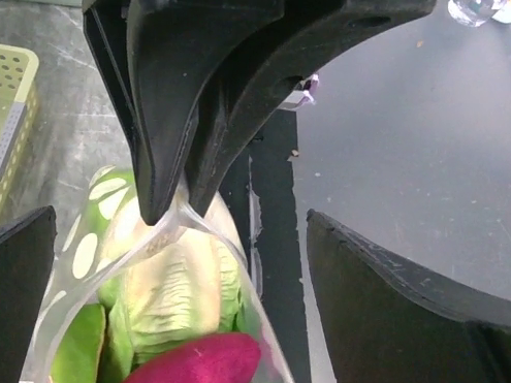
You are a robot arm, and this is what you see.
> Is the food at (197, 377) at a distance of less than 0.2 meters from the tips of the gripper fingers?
yep
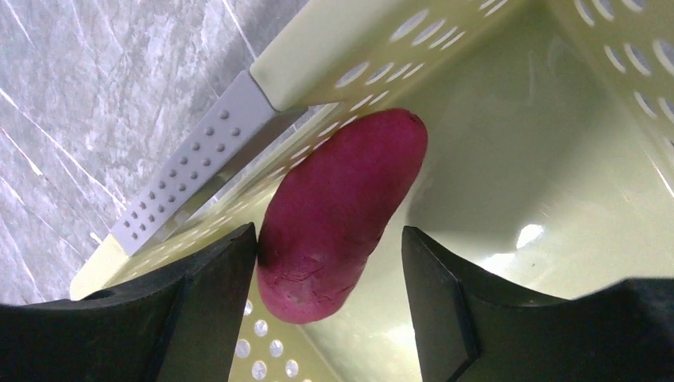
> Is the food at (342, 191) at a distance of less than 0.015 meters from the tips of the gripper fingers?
nope
